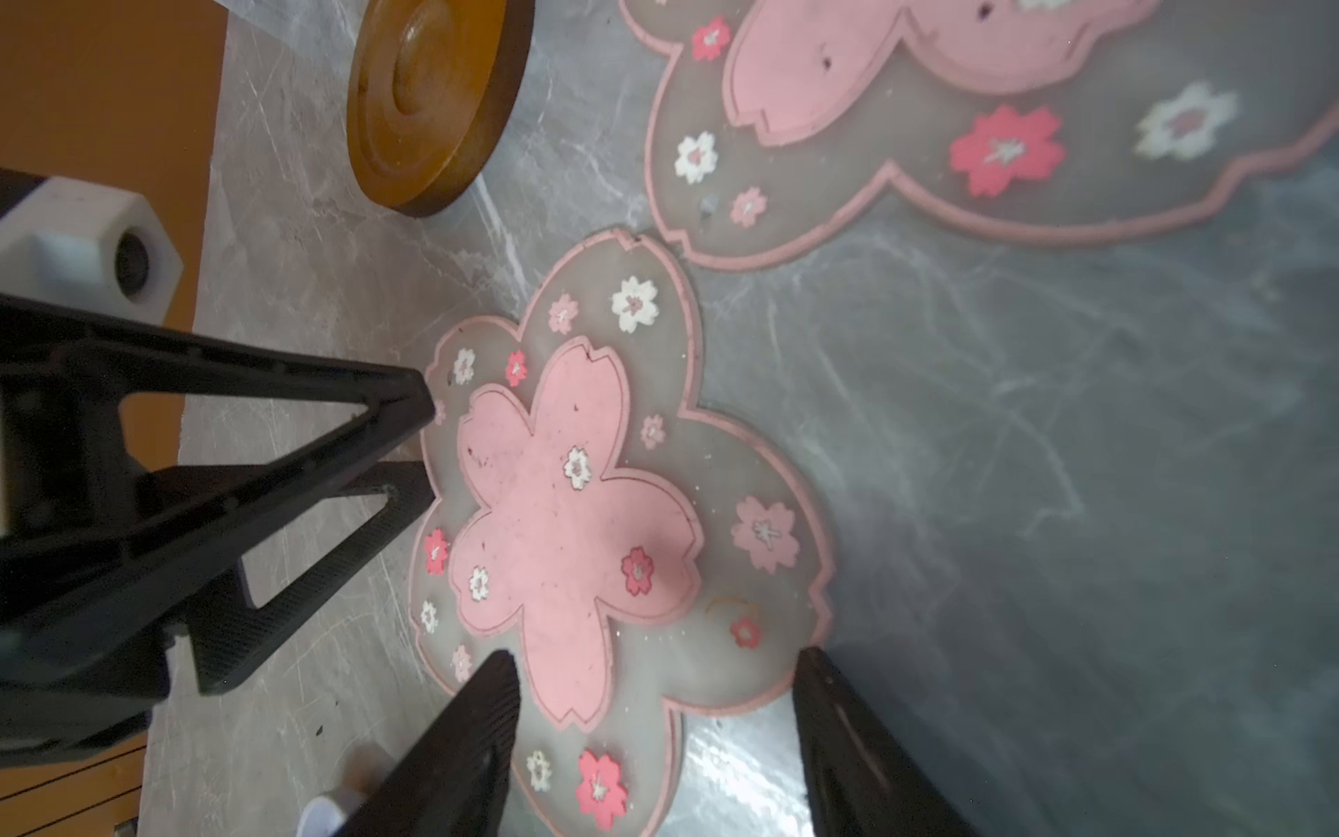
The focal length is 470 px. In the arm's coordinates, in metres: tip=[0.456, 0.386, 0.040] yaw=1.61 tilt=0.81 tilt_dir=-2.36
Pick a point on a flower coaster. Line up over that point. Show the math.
Flower coaster: pixel (625, 547)
Where the gripper would land: (698, 640)
Offset right in the image ~ -0.021 m
Offset up in the image ~ 0.018 m
Image right, in the arm's axes = (cos(yaw), sin(yaw)) = (cos(1.61), sin(1.61)) = (-0.039, 0.999)
Image up, in the arm's axes = (-sin(yaw), cos(yaw)) = (-0.999, -0.039)
Move = offset right * image right + offset up * image up = -0.021 * (-0.039, 0.999) + 0.018 * (-0.999, -0.039) = (-0.017, -0.022) m
Goal = tip + move = (0.456, 0.386) + (-0.017, -0.022) = (0.439, 0.364) m
Distance to move = sqrt((-0.017)**2 + (-0.022)**2) = 0.028 m
Already lined up (within 0.02 m)? 0.028 >= 0.02, so no
